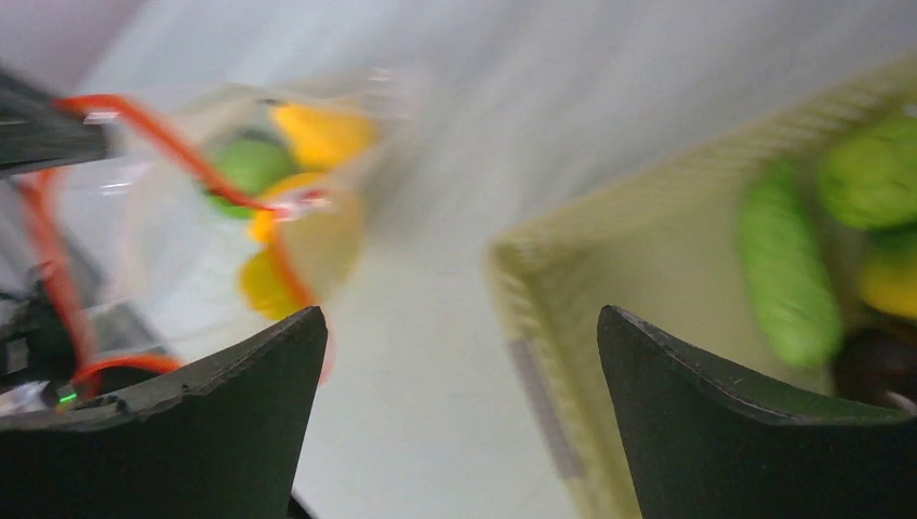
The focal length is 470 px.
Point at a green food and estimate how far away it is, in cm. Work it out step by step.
Pixel: (794, 305)
Endpoints: (758, 184), (812, 365)
Size in the image = √((812 - 758)² + (365 - 184)²) = 189 px
Physical size ≈ 11.6 cm
Depth = focal length · physical size / size in the image = 470 · 11.6 / 189 = 28.8 cm
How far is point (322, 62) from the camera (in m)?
0.467
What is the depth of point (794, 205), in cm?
29.1
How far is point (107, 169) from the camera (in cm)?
51.8
